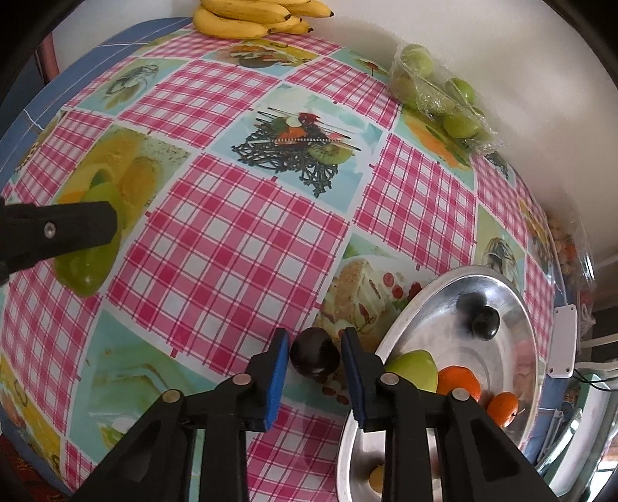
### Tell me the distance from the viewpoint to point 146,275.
About 5in from the camera.

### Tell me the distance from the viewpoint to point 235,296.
About 5in from the camera.

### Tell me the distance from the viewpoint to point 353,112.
About 8in from the camera.

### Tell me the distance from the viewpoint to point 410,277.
About 6in from the camera.

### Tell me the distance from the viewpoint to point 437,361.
About 6in from the camera.

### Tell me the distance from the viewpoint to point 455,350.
About 6in from the camera.

